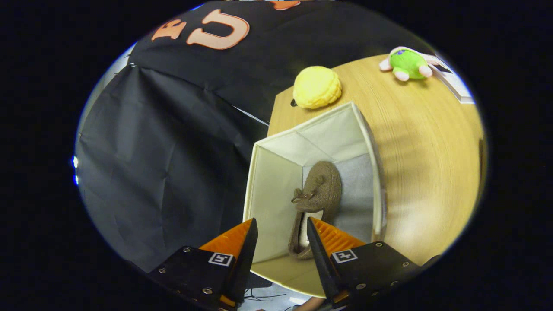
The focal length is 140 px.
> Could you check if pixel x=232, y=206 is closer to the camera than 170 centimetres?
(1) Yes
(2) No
(1)
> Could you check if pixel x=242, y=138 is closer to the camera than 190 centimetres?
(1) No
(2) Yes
(2)
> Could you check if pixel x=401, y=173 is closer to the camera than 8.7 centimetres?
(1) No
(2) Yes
(1)
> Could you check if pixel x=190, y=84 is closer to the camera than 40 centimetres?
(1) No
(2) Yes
(1)
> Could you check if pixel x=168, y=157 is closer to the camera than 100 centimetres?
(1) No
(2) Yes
(2)
